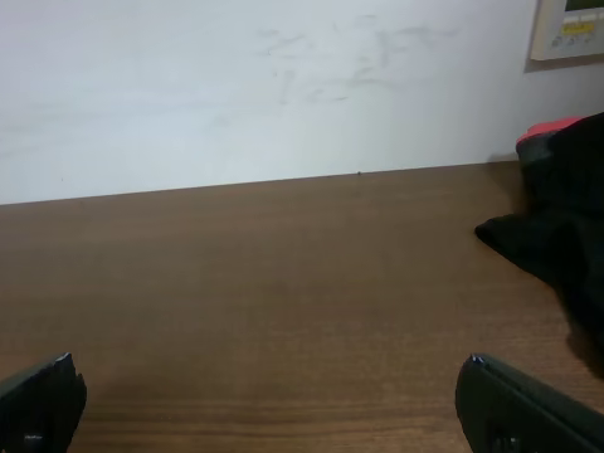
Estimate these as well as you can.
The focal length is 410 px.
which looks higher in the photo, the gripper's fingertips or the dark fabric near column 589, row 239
The dark fabric near column 589, row 239.
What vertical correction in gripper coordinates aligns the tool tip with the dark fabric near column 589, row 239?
Down by 0.079 m.
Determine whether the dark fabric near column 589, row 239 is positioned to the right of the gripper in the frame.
Yes.
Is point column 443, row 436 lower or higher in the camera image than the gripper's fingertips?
Lower.
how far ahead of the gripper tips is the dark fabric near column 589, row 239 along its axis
0.231 m.
